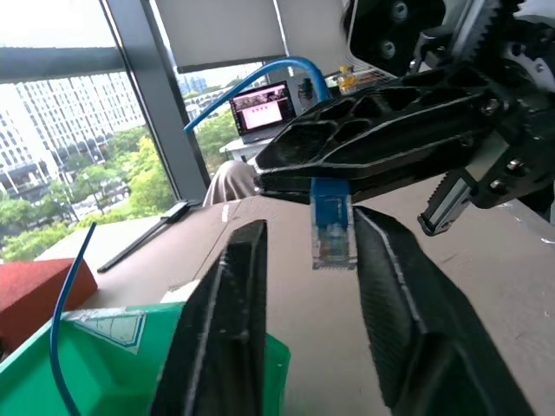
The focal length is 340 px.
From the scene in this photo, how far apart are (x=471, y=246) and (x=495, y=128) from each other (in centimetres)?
27.3

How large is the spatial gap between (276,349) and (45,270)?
1.232ft

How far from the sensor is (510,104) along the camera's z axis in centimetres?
9.7

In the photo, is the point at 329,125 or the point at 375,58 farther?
the point at 375,58

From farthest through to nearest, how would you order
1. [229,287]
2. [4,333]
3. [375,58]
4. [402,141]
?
1. [4,333]
2. [375,58]
3. [402,141]
4. [229,287]

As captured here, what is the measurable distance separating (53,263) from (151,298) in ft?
0.533

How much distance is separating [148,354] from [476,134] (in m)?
0.274

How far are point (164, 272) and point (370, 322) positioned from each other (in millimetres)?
443

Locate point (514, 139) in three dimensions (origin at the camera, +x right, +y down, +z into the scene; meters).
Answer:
(0.068, -0.020, 0.098)

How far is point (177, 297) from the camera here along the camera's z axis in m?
0.405

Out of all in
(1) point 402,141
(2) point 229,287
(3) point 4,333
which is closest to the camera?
(2) point 229,287

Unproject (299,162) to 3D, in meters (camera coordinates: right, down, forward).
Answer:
(0.006, -0.013, 0.097)

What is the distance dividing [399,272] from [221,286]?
36 mm

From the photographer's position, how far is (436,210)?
130mm

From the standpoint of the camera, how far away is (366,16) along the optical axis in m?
0.151

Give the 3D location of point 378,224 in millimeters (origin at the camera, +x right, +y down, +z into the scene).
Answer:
(26, 4, 90)

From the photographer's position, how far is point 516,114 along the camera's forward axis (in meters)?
0.097

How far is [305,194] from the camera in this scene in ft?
0.339

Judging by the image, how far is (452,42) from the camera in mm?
115

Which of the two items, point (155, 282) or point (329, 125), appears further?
point (155, 282)

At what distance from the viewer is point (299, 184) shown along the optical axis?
0.328 ft

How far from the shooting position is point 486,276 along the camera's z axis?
293mm
